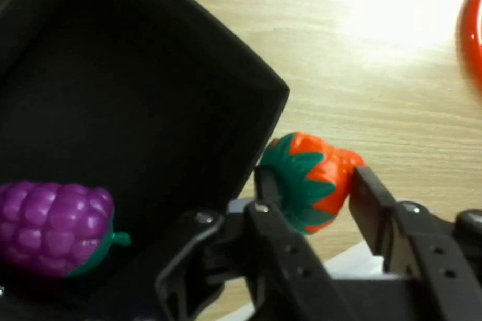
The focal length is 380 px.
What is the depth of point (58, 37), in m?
0.22
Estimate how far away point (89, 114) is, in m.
0.23
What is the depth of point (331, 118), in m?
0.30
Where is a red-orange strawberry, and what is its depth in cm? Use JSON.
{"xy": [298, 179], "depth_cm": 15.6}
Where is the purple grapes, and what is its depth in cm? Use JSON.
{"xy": [35, 227], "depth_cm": 17.5}
